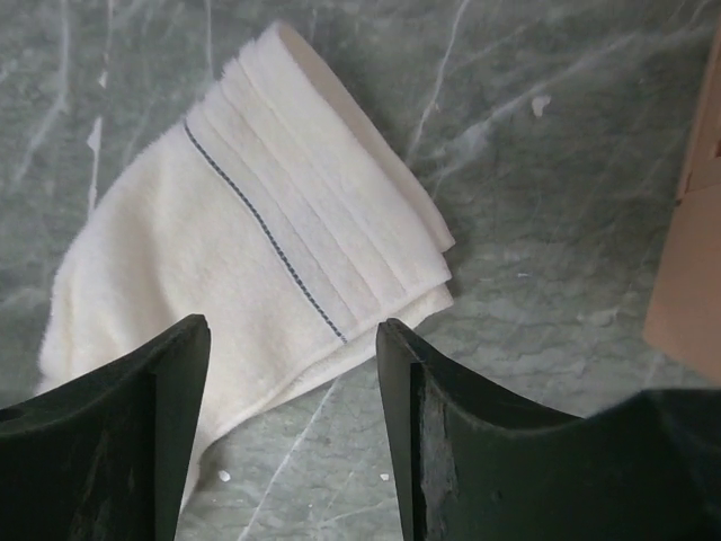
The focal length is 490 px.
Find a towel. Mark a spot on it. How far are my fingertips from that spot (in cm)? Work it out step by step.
Where the fingertips would meet: at (291, 329), depth ≈ 14.9 cm
Towel: at (267, 228), depth ≈ 26.9 cm
Ahead = object depth - fingertip depth = 26.9 - 14.9 = 12.0 cm
Right of the fingertips ≈ -1.8 cm
Down from the fingertips ≈ -4.1 cm
Straight-line distance = √(ahead² + right² + down²) = √(12.0² + (-1.8)² + (-4.1)²) = 12.8 cm
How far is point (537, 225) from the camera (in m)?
0.23
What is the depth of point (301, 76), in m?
0.25
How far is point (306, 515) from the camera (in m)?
0.28
